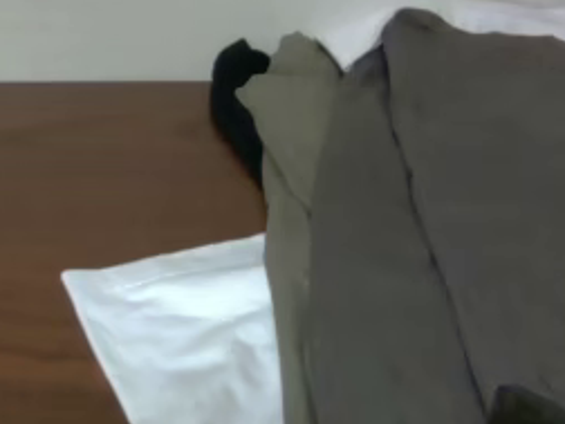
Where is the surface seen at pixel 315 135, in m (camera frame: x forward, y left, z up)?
(0.491, -0.019, 0.050)

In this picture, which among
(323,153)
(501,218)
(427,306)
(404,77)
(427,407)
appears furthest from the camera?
(404,77)

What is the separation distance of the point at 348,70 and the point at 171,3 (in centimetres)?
14.6

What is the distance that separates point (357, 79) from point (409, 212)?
0.484ft

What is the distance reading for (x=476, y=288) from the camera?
0.371 meters

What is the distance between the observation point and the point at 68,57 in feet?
1.903

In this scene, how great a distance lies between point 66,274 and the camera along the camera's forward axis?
0.377 meters

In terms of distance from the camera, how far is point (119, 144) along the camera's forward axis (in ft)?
1.660

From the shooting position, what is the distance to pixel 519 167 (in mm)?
458

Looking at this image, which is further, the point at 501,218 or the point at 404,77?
the point at 404,77

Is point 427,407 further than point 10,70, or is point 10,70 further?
point 10,70

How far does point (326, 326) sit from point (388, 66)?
0.800 ft

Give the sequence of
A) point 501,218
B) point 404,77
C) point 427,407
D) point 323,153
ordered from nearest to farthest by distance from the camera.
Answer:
1. point 427,407
2. point 501,218
3. point 323,153
4. point 404,77

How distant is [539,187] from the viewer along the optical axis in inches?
17.33

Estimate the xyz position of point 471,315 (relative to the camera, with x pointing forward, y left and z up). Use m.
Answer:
(0.357, -0.082, -0.046)

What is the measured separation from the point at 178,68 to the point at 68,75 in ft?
0.306

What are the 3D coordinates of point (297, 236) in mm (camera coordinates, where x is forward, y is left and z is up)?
(416, -6, -13)

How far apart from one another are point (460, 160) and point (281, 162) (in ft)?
0.340

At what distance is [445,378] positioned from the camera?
329 millimetres

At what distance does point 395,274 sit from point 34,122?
11.79 inches

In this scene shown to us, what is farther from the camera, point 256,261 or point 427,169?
point 427,169

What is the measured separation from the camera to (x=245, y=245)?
41.3cm

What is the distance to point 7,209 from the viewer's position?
1.404 ft
